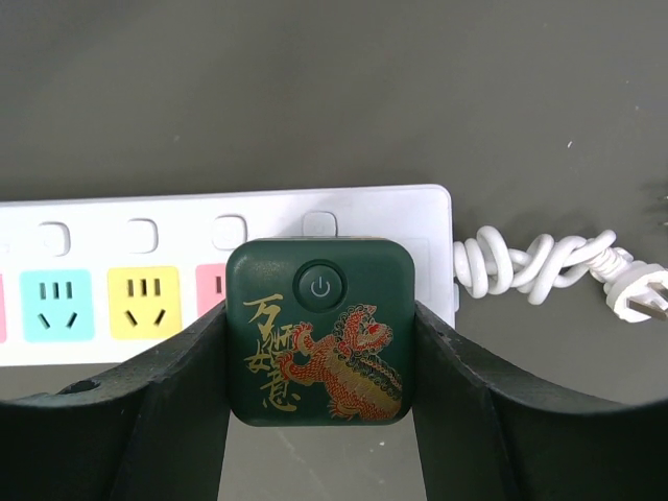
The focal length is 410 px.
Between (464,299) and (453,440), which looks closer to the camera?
(453,440)

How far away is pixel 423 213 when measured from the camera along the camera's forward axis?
0.616ft

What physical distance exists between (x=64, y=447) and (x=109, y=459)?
0.01m

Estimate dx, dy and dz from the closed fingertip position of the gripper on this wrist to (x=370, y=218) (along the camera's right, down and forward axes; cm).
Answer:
(2.0, -3.6, 3.9)

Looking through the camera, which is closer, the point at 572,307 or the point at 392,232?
the point at 392,232

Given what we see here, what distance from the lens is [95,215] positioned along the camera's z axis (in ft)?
0.62

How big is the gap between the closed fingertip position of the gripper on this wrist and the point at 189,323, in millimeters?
75

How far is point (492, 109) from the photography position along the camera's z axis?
212mm

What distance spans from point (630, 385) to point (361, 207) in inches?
6.97

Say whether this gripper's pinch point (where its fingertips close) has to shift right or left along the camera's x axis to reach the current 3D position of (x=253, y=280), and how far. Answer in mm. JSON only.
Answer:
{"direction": "left", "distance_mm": 20}

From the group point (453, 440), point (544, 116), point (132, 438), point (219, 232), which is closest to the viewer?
point (132, 438)

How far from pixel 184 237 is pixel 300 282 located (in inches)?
3.63

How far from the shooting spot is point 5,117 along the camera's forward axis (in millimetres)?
215

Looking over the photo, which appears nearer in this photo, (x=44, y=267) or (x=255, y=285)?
(x=255, y=285)

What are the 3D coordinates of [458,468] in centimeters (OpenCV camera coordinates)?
(2.7, 4.7, 8.9)

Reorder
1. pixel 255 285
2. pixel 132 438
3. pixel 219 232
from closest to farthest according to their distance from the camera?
pixel 132 438 → pixel 255 285 → pixel 219 232

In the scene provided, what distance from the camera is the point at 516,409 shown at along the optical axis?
63 millimetres

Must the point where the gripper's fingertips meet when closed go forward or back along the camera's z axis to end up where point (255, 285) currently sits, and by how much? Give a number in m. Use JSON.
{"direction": "back", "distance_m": 0.031}

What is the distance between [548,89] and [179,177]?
199 millimetres

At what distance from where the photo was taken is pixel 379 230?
0.19 m

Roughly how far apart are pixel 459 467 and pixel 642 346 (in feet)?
0.62

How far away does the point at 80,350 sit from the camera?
18.9 centimetres

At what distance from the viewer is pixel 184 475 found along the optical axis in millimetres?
88

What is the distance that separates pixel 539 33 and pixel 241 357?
21.7cm

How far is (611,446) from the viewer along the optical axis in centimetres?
4.6

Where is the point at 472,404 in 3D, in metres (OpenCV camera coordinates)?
(0.028, 0.030, 0.081)

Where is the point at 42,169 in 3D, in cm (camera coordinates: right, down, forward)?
(-15.5, -4.5, 21.5)
